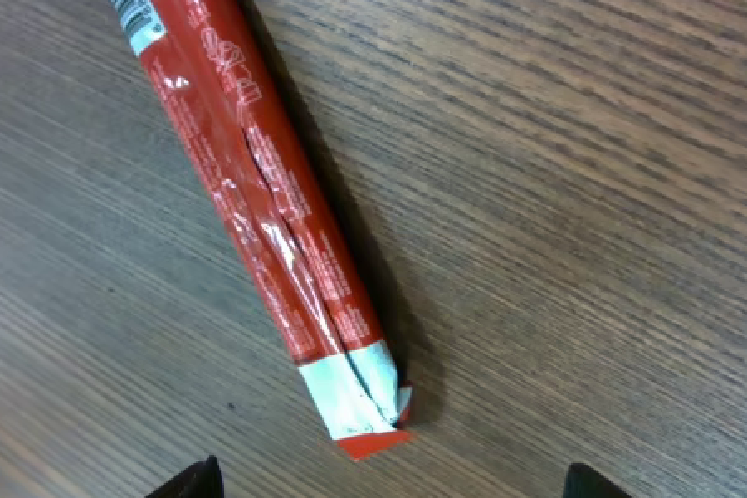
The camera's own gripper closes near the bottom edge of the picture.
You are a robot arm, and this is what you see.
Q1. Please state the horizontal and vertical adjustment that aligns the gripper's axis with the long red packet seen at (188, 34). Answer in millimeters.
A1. The alignment correction needed for the long red packet seen at (188, 34) in the gripper frame is 45 millimeters to the left and 74 millimeters up.

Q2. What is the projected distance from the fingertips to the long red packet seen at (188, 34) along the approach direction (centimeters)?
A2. That'd be 5.8 centimeters.

